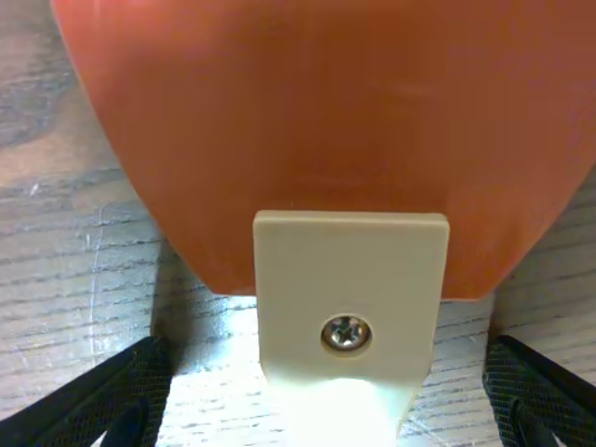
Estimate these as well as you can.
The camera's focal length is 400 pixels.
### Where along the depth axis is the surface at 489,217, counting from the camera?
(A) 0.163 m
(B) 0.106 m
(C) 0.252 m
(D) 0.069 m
(D)

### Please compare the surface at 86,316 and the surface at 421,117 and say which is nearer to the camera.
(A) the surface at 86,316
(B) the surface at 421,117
(B)

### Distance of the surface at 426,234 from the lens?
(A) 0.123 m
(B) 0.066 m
(B)

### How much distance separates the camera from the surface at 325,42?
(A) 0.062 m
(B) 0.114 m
(A)

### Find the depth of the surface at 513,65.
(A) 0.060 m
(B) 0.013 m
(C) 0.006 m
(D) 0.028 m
(A)

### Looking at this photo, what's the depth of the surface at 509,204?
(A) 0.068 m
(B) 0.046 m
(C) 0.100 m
(A)

